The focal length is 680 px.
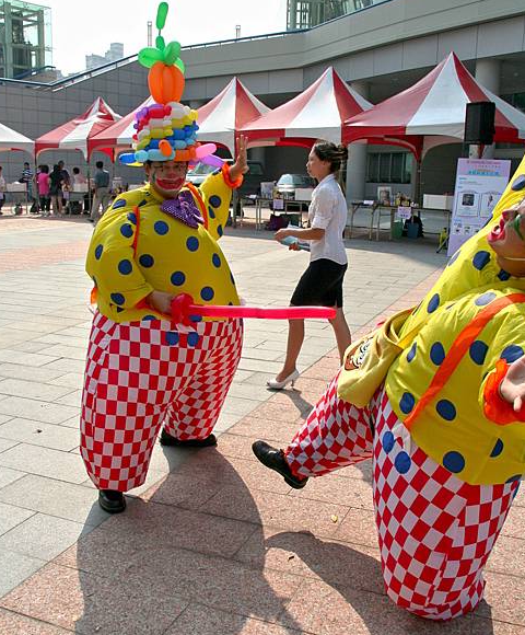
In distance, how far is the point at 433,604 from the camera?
2321 mm

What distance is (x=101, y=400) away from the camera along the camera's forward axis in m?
2.97

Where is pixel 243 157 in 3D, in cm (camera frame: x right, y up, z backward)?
(-11, 89, -375)

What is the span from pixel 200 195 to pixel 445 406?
2.02 m

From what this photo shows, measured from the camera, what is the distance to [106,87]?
33.6 m

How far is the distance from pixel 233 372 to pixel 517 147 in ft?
79.7

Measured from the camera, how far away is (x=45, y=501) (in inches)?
128

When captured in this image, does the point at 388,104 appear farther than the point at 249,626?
Yes

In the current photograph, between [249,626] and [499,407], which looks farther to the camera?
[249,626]

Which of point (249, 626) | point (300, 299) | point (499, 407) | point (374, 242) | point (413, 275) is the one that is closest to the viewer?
point (499, 407)

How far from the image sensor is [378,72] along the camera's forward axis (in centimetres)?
2519

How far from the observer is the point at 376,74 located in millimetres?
25329

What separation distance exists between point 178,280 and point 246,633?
146 cm

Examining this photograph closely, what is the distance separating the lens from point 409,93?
48.1 ft

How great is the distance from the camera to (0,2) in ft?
107

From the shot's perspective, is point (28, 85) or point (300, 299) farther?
point (28, 85)

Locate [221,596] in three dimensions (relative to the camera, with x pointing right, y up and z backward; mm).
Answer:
(-155, -1054, -2560)

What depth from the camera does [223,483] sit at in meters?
3.48

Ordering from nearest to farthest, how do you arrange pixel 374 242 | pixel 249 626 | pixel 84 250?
pixel 249 626 < pixel 84 250 < pixel 374 242

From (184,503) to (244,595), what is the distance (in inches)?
30.9

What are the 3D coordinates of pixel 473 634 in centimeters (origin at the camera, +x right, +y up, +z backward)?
(75, -112, -240)

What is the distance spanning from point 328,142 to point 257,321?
284 centimetres

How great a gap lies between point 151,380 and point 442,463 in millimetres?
1385
